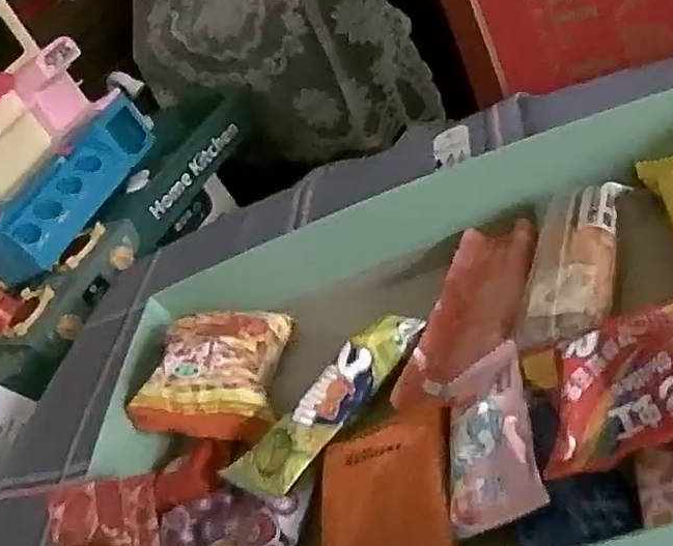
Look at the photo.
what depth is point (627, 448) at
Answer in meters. 0.247
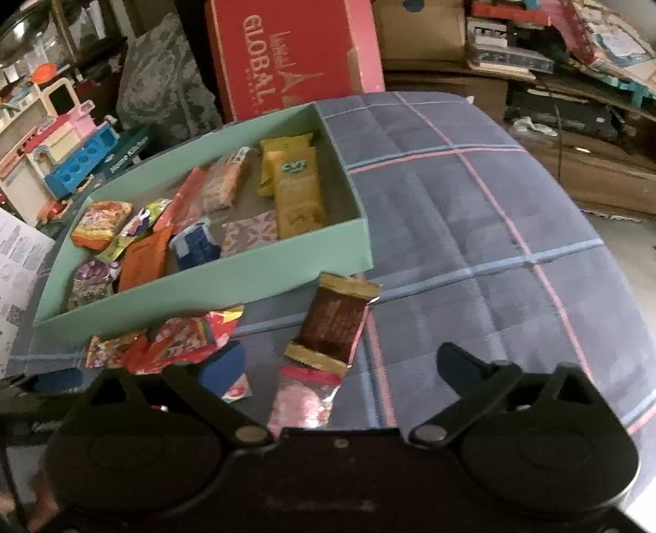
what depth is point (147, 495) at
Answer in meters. 0.033
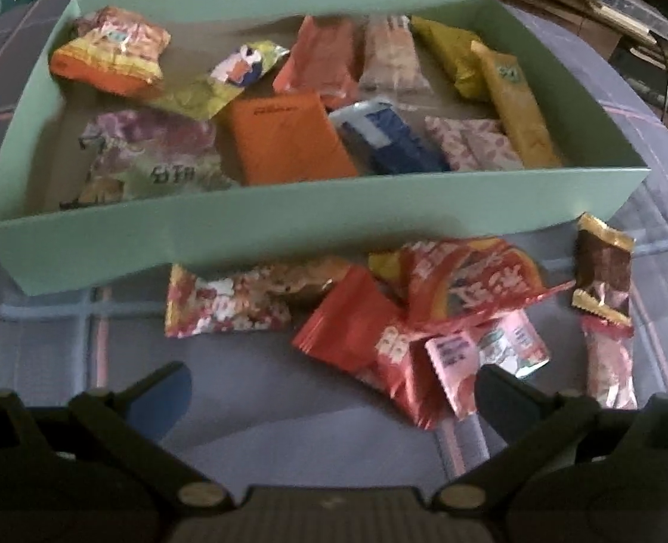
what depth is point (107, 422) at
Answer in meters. 0.078
